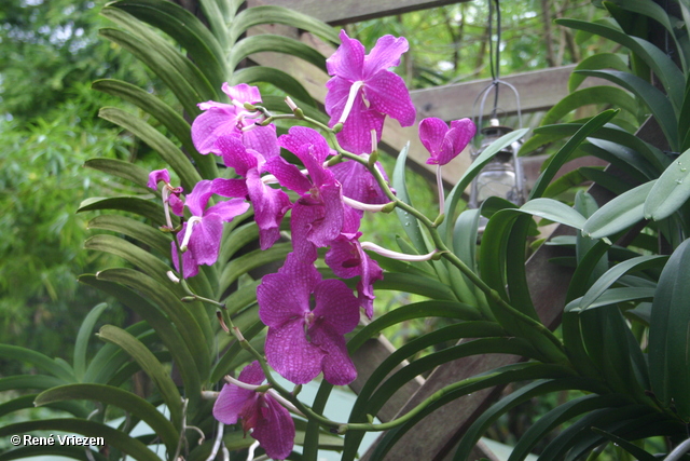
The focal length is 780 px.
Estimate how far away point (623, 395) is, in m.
0.634
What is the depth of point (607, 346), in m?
0.628
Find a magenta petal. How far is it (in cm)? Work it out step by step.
Pixel: (266, 208)
Opposite edges: (256, 170), (274, 242)
Span in pixels = √((274 - 256)² + (242 - 170)²) = 74 px
Physical span ≈ 5.0 cm
Depth = focal length · physical span / span in pixels = 780 · 5.0 / 74 = 52.7 cm
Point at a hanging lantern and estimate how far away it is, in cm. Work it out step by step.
Pixel: (498, 170)
Opposite edges: (497, 119), (498, 195)
Span in pixels = √((498 - 497)² + (195 - 119)²) = 76 px
Physical span ≈ 12.6 cm
Depth = focal length · physical span / span in pixels = 780 · 12.6 / 76 = 129.3 cm
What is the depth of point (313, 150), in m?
0.519
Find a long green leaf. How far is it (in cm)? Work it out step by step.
Pixel: (279, 18)
Opposite edges: (235, 18), (334, 30)
Span in pixels = √((334 - 235)² + (30 - 18)²) = 100 px
Physical span ≈ 12.7 cm
Depth = focal length · physical span / span in pixels = 780 · 12.7 / 100 = 99.1 cm
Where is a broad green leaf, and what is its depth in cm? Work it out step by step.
Pixel: (116, 402)
Opposite edges: (42, 392), (178, 433)
Span in pixels = √((178 - 42)² + (433 - 392)²) = 142 px
Physical span ≈ 13.5 cm
Depth = focal length · physical span / span in pixels = 780 · 13.5 / 142 = 74.2 cm
